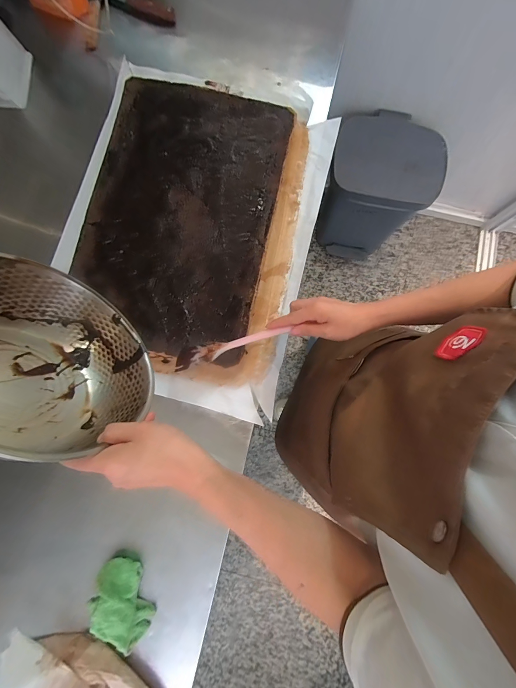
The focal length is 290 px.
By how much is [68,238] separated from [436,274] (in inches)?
61.13

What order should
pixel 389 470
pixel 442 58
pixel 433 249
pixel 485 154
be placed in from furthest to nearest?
pixel 433 249 > pixel 485 154 > pixel 442 58 > pixel 389 470

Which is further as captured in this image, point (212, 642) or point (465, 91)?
point (212, 642)

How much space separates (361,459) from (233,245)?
43.7 cm

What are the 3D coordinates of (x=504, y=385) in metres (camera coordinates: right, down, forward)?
(0.165, 0.028, 0.194)

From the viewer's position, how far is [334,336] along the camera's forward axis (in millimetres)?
431

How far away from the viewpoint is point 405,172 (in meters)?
0.992

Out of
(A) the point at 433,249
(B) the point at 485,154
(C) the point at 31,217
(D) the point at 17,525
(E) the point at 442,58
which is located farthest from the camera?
(A) the point at 433,249

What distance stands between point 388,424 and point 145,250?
0.517m

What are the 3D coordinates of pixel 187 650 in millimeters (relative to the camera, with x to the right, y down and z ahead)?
(-126, 549, 519)

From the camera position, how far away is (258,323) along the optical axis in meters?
0.581

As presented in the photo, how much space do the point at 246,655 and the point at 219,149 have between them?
72.66 inches

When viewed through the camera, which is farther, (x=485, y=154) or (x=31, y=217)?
(x=485, y=154)

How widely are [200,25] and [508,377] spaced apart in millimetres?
1130

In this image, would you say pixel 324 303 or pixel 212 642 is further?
pixel 212 642

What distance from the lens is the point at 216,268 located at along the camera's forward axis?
55.6 centimetres

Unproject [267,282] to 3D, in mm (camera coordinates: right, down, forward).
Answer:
(19, -125, 592)

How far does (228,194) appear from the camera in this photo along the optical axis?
1.901 ft

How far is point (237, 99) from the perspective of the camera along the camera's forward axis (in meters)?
0.605

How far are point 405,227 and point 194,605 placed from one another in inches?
66.51

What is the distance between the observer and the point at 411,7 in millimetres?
909

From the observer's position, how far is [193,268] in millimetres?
556

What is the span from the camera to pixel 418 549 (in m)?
0.197
